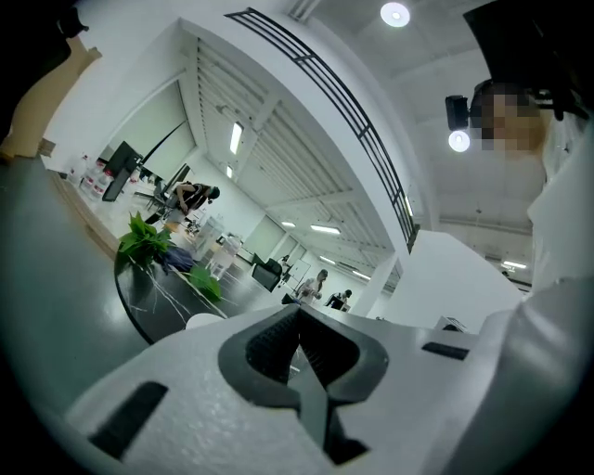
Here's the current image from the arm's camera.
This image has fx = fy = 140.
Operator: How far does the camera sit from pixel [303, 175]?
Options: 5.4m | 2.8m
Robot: 2.8m
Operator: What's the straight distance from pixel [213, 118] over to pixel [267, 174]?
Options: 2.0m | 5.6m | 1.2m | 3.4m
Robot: 2.0m
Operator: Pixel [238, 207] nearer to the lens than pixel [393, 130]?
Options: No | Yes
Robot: No
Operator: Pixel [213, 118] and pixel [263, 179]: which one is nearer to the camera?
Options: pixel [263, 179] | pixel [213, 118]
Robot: pixel [213, 118]
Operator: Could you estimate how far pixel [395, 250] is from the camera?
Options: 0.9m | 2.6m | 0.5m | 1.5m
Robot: 2.6m
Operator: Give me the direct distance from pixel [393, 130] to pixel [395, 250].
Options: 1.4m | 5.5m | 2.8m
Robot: 2.8m
